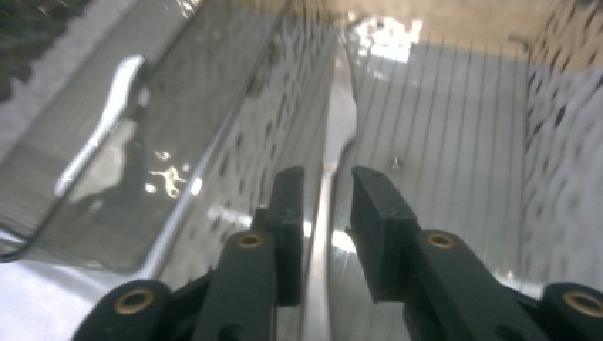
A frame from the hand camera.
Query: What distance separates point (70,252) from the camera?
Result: 13.8 cm
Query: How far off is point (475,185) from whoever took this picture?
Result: 18.7 cm
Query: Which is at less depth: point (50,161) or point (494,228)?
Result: point (494,228)
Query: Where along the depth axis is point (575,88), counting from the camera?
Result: 15.6 cm
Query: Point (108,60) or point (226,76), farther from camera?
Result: point (108,60)
